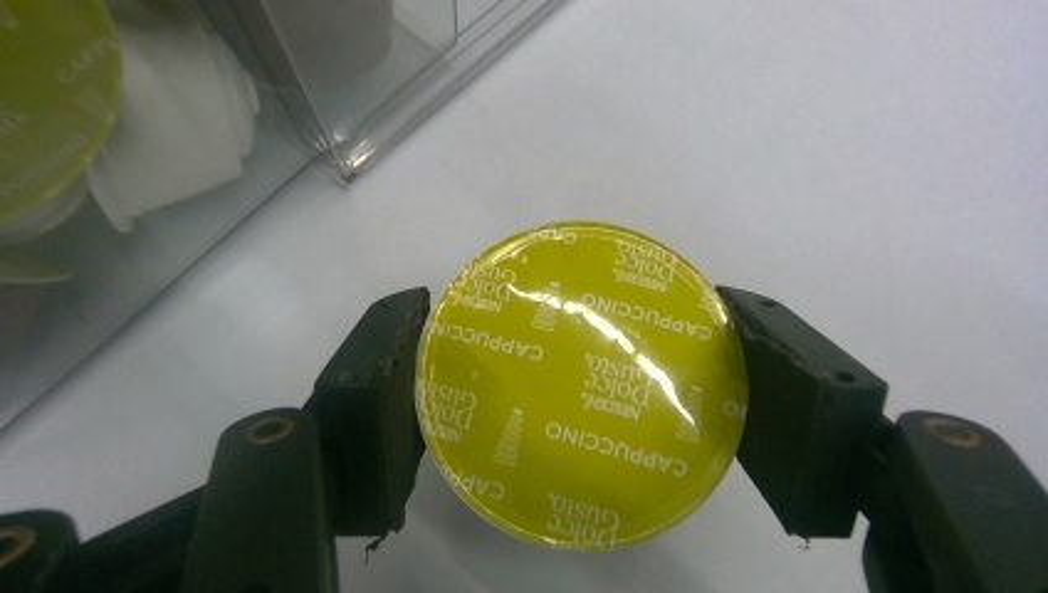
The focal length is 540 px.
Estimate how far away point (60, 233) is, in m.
0.114
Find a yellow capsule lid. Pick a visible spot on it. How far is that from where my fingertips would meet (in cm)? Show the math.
Where the fingertips would meet: at (565, 327), depth ≈ 11.2 cm
Yellow capsule lid: at (579, 386), depth ≈ 7.2 cm
Ahead = object depth − fingertip depth = 7.2 − 11.2 = -4.0 cm
Right of the fingertips ≈ -0.1 cm
Down from the fingertips ≈ 0.6 cm
Distance = √(ahead² + right² + down²) = √((-4.0)² + (-0.1)² + 0.6²) = 4.0 cm
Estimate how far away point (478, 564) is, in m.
0.121
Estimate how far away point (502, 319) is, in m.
0.076
